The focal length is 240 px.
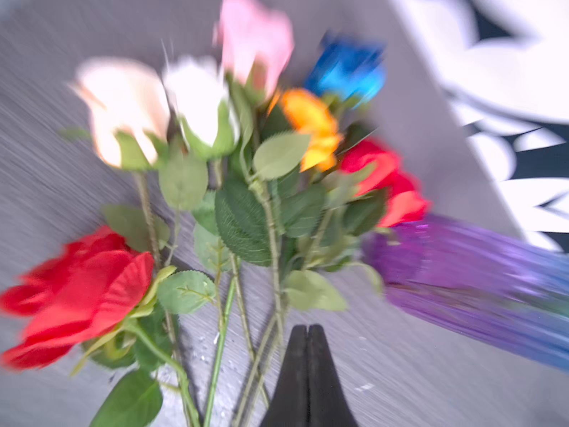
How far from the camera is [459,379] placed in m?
0.339

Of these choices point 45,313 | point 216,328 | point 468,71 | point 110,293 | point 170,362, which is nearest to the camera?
point 45,313

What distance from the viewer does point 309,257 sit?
0.724 ft

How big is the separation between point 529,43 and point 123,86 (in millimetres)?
385

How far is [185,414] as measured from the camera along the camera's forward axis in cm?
21.1

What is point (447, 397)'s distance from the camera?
33.3 centimetres

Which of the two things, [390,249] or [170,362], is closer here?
[170,362]

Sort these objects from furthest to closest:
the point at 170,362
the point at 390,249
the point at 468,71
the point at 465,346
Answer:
the point at 465,346 > the point at 468,71 > the point at 390,249 > the point at 170,362

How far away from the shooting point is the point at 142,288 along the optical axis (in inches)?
6.75

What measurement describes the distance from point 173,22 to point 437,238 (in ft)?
0.925

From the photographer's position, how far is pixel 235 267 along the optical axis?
214 millimetres

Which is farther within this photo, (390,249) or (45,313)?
(390,249)

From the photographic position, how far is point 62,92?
17.5cm

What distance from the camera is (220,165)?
0.658 feet

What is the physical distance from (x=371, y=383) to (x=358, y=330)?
0.219 ft

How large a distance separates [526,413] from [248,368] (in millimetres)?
549

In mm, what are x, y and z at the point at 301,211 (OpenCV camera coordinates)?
(15, -2, 193)

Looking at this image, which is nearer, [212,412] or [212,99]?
[212,99]

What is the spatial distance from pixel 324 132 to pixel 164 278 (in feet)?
0.527

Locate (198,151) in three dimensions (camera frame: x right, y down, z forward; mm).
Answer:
(-58, -41, 170)

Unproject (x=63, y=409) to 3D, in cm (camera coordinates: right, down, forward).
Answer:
(-15.5, 13.0, 18.9)

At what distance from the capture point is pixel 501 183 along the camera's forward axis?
363 millimetres

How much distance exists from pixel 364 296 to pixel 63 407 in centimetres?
26.4
